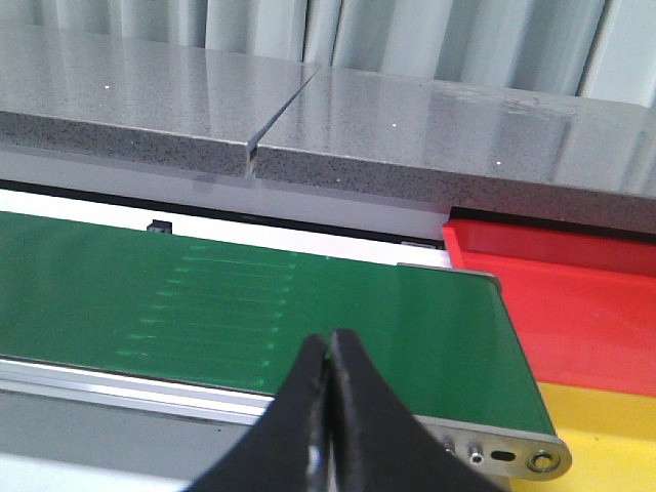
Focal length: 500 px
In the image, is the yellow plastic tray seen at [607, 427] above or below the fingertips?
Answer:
Below.
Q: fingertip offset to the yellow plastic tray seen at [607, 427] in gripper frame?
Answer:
Right 7.3 inches / down 6.7 inches / forward 7.0 inches.
